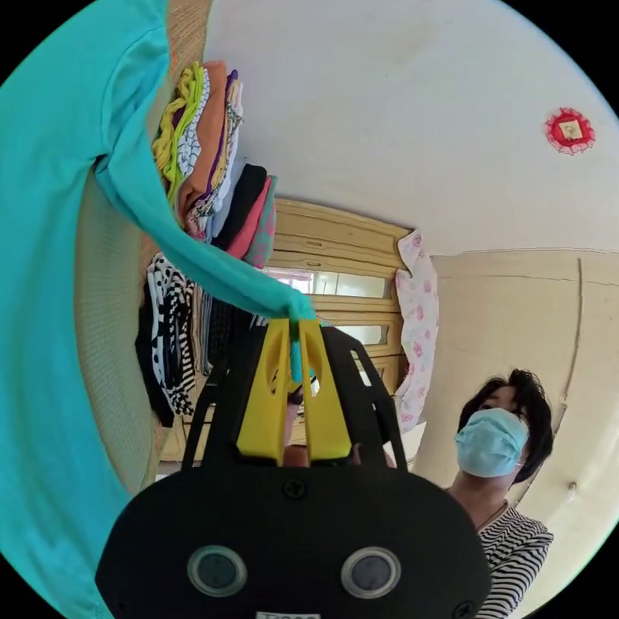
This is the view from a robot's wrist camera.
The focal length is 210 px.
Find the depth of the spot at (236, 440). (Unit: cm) The camera is 5.9 centimetres from the spot at (236, 440).
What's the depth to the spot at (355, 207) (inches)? It's roughly 62.6 inches from the lens.
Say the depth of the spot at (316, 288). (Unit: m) 1.588 metres or so.
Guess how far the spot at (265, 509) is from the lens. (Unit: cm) It's 3.8 centimetres away.
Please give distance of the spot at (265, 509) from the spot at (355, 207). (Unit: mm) ~1813 millimetres
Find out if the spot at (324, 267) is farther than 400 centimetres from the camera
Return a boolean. false
